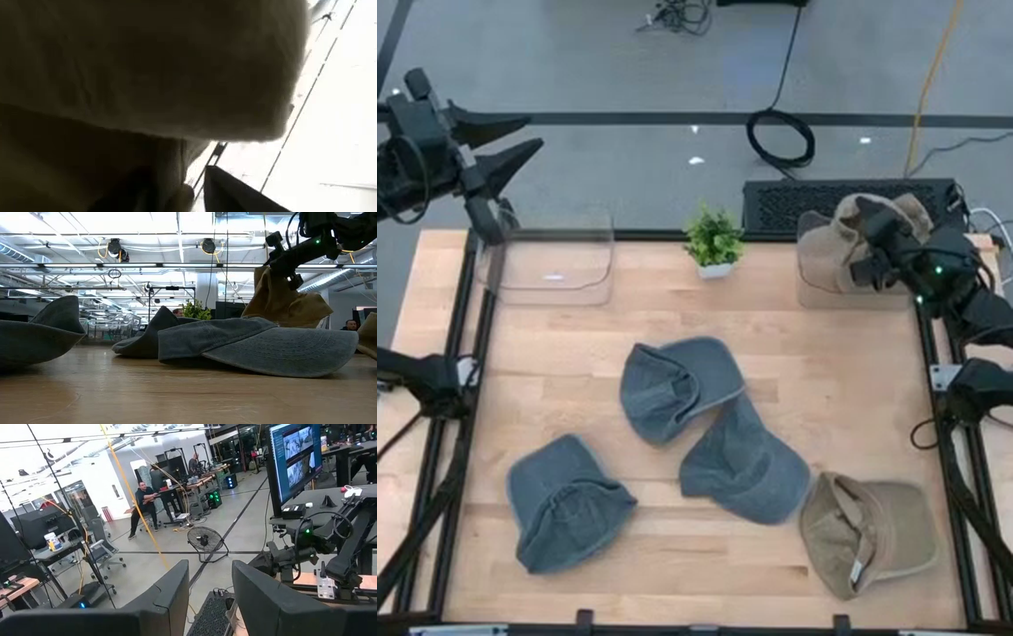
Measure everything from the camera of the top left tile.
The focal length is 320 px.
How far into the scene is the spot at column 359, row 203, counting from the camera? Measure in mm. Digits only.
2740
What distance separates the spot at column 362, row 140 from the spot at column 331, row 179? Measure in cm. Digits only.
45.4
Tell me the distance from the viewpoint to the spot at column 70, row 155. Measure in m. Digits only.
0.108
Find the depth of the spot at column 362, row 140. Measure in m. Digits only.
3.110
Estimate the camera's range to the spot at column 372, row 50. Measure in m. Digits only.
3.677
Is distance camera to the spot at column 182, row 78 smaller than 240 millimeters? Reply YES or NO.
YES
